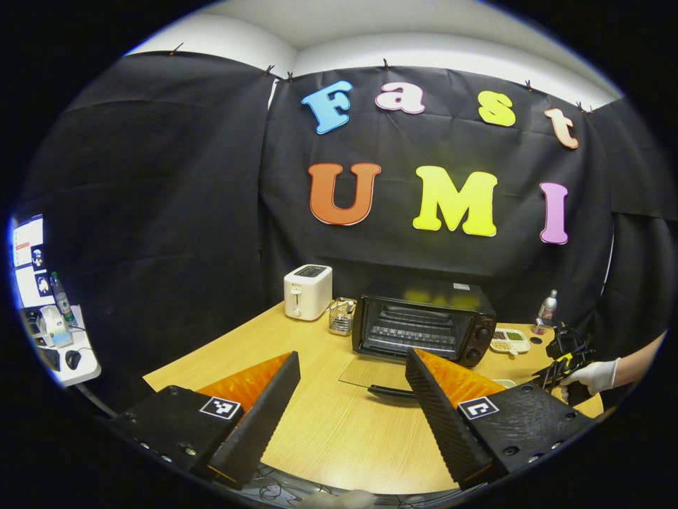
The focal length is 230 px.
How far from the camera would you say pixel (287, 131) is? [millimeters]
883

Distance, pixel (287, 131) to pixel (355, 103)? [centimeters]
35.1

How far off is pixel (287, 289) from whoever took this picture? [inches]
27.5

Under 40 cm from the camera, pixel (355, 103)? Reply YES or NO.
NO

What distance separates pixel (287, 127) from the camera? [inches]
34.7

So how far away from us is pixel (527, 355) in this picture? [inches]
16.1

